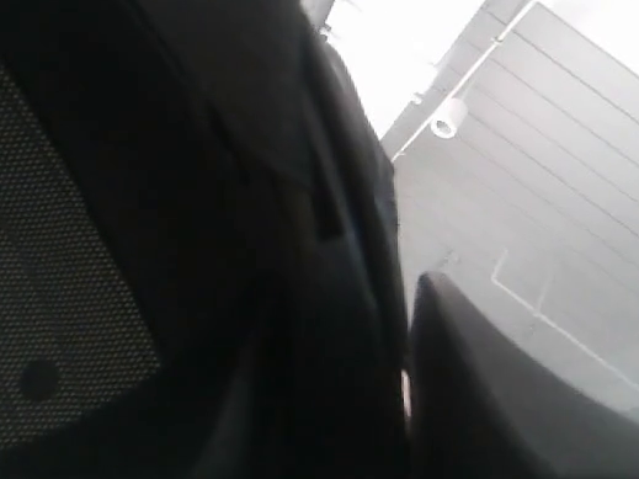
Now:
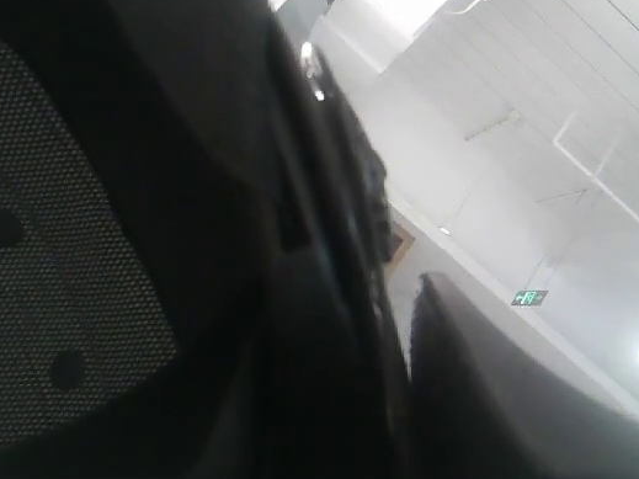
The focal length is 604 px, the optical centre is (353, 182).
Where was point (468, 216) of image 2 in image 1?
hidden
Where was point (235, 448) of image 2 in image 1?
on the gripper
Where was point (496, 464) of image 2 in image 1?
on the gripper
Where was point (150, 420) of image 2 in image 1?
on the gripper
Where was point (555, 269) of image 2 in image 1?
hidden
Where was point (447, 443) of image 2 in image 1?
on the gripper
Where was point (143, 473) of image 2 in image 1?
on the gripper
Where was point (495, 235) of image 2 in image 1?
hidden
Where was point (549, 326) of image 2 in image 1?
hidden
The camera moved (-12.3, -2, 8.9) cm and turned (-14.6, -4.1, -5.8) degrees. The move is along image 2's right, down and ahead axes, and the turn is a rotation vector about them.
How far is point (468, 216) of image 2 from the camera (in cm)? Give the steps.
In image 1: hidden, so can't triangulate
Depth ≈ 537.7 cm
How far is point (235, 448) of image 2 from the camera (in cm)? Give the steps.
In image 1: it moves with the camera, so can't triangulate
Depth ≈ 7.0 cm
